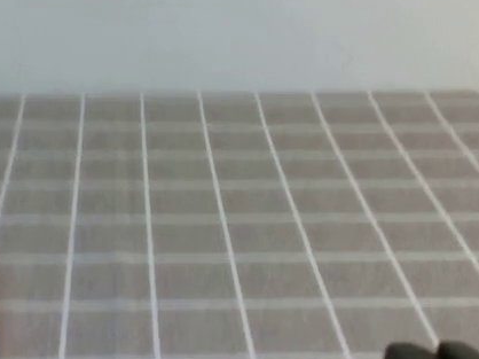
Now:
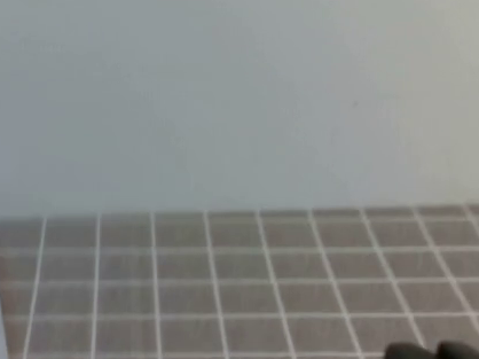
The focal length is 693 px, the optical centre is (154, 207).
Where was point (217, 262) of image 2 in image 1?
[213, 139]
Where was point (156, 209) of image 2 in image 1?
[147, 92]
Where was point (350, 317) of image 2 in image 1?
[361, 189]
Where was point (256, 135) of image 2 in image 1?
[257, 0]
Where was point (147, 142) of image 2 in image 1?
[136, 6]
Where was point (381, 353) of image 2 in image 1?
[396, 221]
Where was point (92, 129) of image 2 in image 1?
out of view
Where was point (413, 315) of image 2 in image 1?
[431, 188]
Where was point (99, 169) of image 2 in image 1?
[83, 39]
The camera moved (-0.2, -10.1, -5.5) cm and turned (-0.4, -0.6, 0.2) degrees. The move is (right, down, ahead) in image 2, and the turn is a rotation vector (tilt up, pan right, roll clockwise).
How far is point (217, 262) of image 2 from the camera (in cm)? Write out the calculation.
In image 1: (213, 139)
Lens distortion: small
With the camera's turn undone = (213, 139) rotated by (0.4, 0.6, -0.2) degrees = (220, 134)
Parallax in y = 134 − 262 = -128 px
Pixels from centre = 134 − 207 = -73 px
Depth = (focal length × move down − pixels from centre × move ahead) ÷ parallax = (693 × (-10.1) − (-73) × (-5.5)) ÷ (-128) = (-6999.3 − 401.5) ÷ (-128) = -7400.8 ÷ (-128) = 57.8 cm
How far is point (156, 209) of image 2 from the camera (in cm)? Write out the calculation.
In image 1: (147, 92)
Lens distortion: small
With the camera's turn undone = (147, 92) rotated by (0.4, 0.6, -0.2) degrees = (154, 87)
Parallax in y = 87 − 209 = -122 px
Pixels from centre = 87 − 207 = -120 px
Depth = (focal length × move down − pixels from centre × move ahead) ÷ parallax = (693 × (-10.1) − (-120) × (-5.5)) ÷ (-122) = (-6999.3 − 660) ÷ (-122) = -7659.3 ÷ (-122) = 62.8 cm
